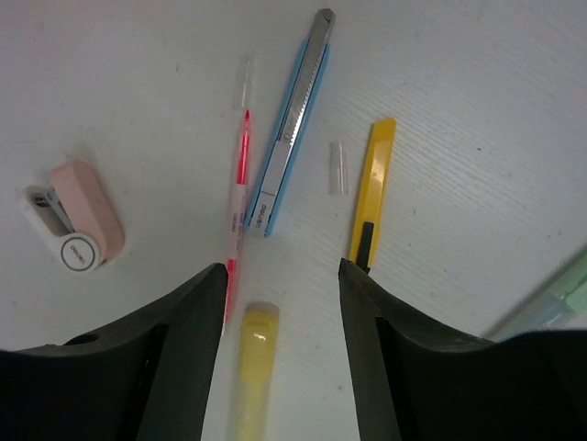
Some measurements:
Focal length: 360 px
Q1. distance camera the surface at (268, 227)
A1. 0.228 m

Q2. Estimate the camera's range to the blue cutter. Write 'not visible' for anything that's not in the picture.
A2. 0.217 m

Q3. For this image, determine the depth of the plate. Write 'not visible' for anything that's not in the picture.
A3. not visible

